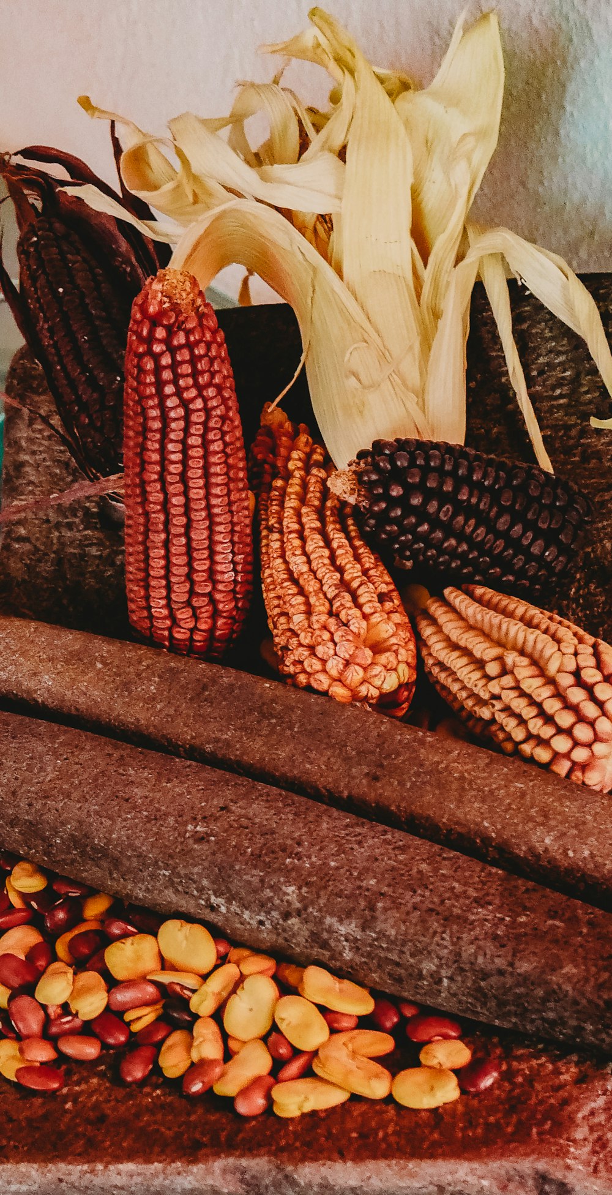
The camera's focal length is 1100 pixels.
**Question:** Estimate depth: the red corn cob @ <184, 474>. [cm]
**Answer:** 47.5cm

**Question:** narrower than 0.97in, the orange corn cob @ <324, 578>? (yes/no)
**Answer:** no

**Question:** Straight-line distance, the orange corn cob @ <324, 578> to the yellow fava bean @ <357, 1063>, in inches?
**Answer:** 7.8in

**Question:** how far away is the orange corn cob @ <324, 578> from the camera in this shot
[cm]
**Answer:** 47.4cm

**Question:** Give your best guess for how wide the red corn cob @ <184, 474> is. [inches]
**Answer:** 2.0in

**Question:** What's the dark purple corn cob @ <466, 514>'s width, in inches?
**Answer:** 2.2in

